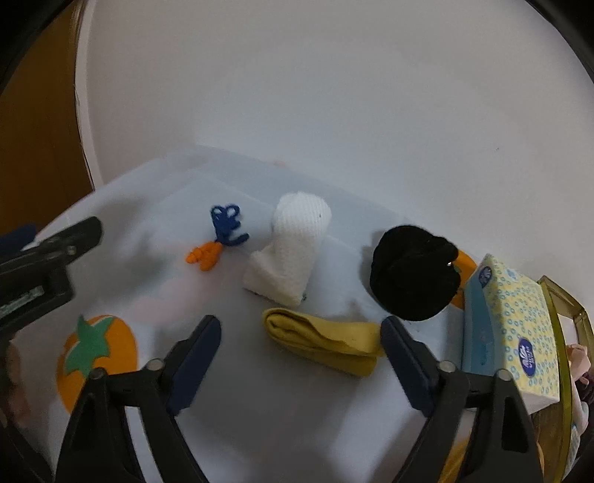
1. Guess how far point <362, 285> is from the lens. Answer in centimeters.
Around 17.1 cm.
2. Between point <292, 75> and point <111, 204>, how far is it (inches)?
roughly 10.7 in
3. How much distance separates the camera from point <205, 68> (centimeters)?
Approximately 27.2 cm.
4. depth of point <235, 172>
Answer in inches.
Looks like 10.5 in.
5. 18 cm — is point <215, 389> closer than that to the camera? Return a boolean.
true
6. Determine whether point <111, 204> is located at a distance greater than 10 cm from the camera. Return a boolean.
true
